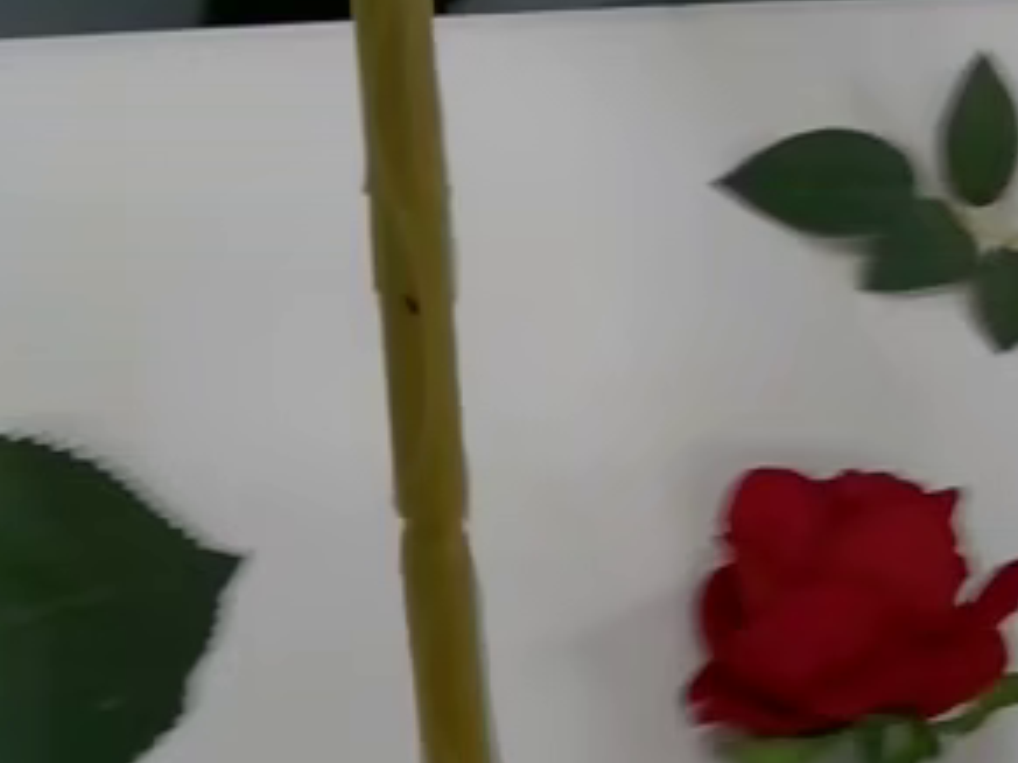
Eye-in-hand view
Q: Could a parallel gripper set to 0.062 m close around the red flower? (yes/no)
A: No
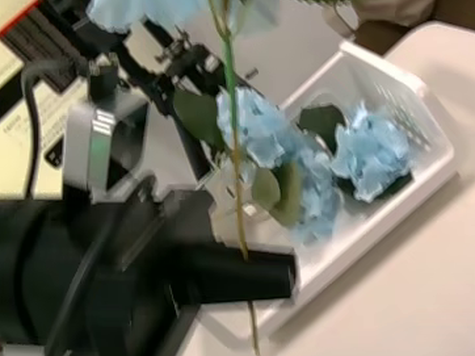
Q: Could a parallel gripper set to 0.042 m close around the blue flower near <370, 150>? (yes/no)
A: No
